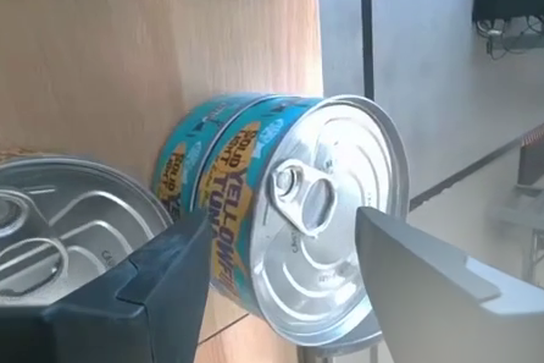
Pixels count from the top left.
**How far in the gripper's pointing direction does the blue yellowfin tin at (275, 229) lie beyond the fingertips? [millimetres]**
8 millimetres

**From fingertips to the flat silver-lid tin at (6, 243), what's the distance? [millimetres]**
74 millimetres

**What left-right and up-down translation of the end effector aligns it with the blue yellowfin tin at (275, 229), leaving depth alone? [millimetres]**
4 millimetres to the left, 7 millimetres down

